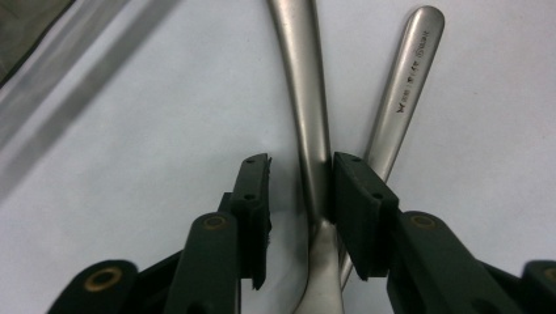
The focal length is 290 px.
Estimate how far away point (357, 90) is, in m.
0.106
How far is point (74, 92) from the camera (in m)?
0.103
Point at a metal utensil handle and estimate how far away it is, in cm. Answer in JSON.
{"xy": [425, 22], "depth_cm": 10.1}
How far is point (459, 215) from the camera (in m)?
0.113
